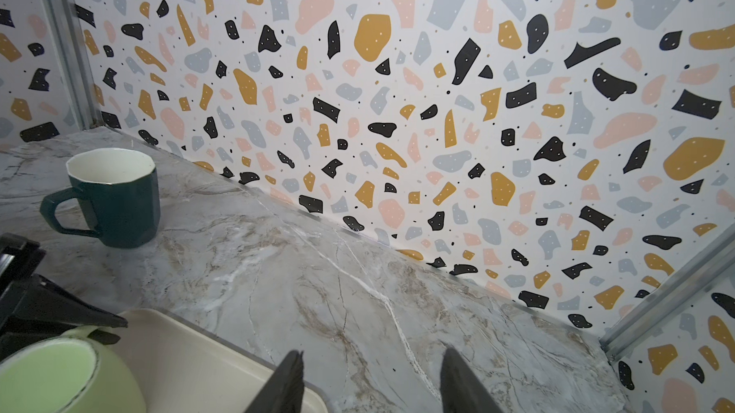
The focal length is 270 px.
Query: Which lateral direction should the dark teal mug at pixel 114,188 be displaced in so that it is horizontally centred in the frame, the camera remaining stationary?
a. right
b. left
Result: a
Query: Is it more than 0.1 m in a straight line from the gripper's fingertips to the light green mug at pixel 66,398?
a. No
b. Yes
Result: b
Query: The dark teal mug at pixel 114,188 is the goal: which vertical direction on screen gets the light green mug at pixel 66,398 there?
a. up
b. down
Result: a
